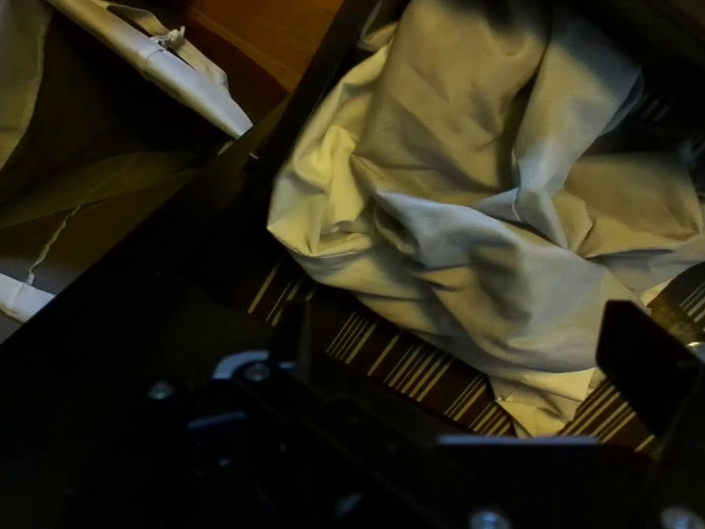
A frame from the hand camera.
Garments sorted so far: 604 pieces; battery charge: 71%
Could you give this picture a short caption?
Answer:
A crumpled piece of cloth lies on a striped surface in dim light, seen past dark machine parts.
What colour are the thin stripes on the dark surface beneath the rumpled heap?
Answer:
The thin stripes are a pale cream or beige.
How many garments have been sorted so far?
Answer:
So far, 604 pieces have been sorted.
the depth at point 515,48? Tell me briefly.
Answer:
Around 278 millimetres.
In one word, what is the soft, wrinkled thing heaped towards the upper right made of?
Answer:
Fabric
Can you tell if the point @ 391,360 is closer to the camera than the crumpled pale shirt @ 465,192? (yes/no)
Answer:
No
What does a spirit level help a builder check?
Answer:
Whether a surface is level or plumb
